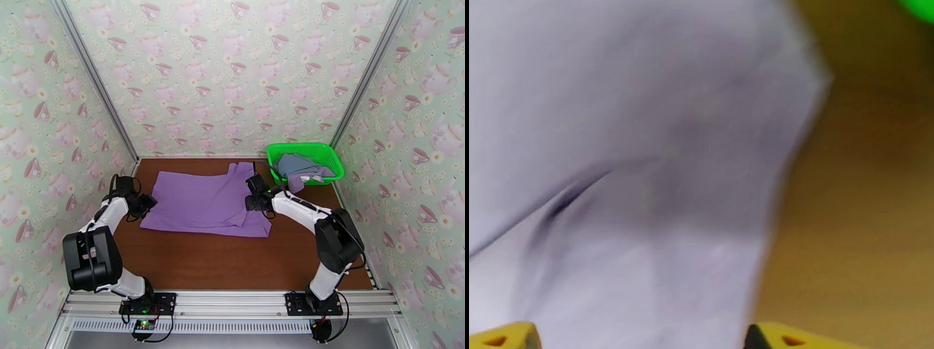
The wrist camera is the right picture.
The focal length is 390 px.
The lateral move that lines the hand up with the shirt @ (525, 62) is 6.0 cm to the left.
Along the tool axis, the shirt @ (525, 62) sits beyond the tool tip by 10.4 cm.
